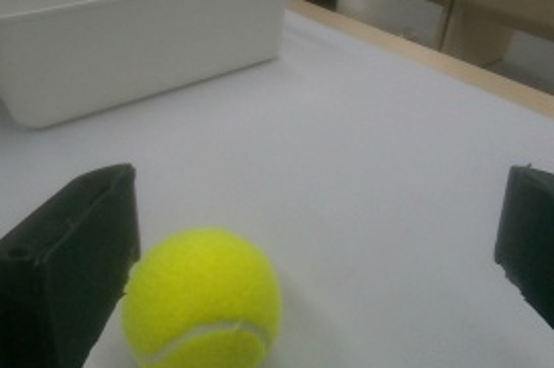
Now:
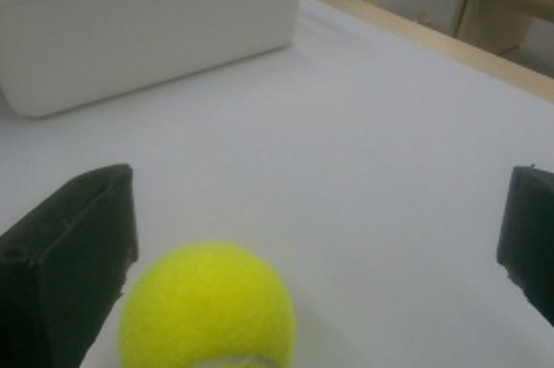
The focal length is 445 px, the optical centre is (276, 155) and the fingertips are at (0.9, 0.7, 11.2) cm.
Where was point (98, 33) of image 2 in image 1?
[97, 48]
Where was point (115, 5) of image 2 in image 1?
[112, 22]
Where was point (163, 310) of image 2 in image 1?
[163, 283]
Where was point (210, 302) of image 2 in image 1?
[204, 275]
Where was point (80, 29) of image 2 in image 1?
[80, 45]
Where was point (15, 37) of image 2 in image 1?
[19, 53]
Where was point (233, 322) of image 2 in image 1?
[224, 292]
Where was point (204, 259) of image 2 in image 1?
[199, 240]
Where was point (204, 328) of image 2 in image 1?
[199, 297]
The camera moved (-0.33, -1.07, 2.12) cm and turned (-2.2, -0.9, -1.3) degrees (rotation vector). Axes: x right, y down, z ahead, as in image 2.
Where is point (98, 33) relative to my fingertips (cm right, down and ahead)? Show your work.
Same point in image 1: (97, 48)
Lens distortion: small
Corrected for the turn = (97, 48) rotated by (2.2, 0.9, 1.3) degrees = (106, 26)
Shift in x = 106 - 98 = 8 px, too small to triangulate
Estimated depth: about 31.8 cm
Right of the camera = (x - centre x) * depth / focal length = (98 - 276) * 31.8 / 445 = -12.7 cm
Down from the camera = (y - centre y) * depth / focal length = (33 - 155) * 31.8 / 445 = -8.7 cm
Offset = (right, down, depth) - fingertips = (-12.7, -8.7, 31.8) - (0.9, 0.7, 11.2) = (-13.6, -9.4, 20.6) cm
Between the fingers? no
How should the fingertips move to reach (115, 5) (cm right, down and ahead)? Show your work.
Same point in image 1: (112, 22)
Lens distortion: small
Corrected for the turn = (112, 22) rotated by (2.2, 0.9, 1.3) degrees = (121, 0)
Shift in x = 121 - 115 = 6 px, too small to triangulate
Estimated depth: about 31.4 cm
Right of the camera: about -11.5 cm
Down from the camera: about -10.8 cm
Offset = (right, down, depth) - fingertips = (-11.5, -10.8, 31.4) - (0.9, 0.7, 11.2) = (-12.4, -11.5, 20.2) cm
Between the fingers? no
